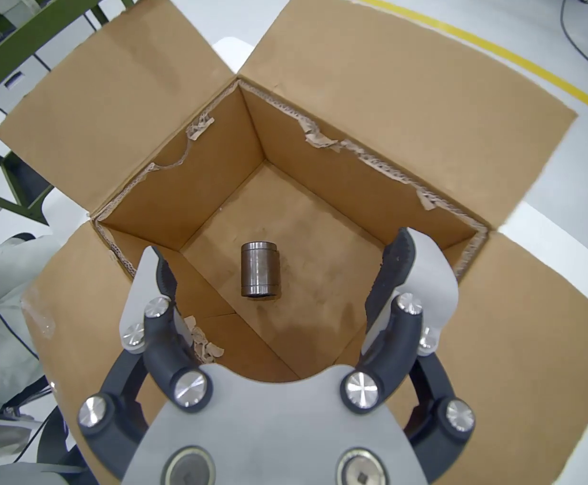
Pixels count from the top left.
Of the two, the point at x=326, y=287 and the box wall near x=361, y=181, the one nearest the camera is the box wall near x=361, y=181.
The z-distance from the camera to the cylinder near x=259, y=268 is 29.5 cm.
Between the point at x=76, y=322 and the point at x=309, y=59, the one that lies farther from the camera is the point at x=309, y=59.
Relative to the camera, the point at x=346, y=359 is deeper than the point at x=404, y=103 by 9.4 cm.
